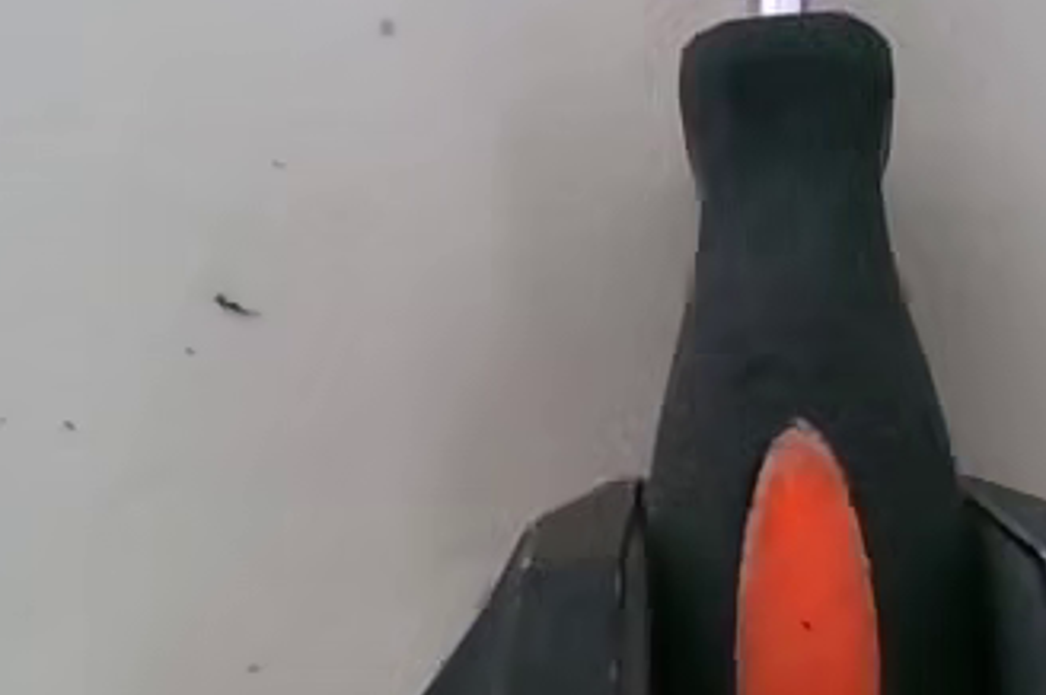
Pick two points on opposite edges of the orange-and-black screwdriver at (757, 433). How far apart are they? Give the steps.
Real span ≈ 1.9 cm
Edge pixels: (657, 434), (944, 432)
Span in pixels = √((944 − 657)² + (434 − 432)²) = 287 px
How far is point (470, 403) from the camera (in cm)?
10.5
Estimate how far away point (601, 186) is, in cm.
11.1
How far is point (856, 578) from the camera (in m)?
0.077
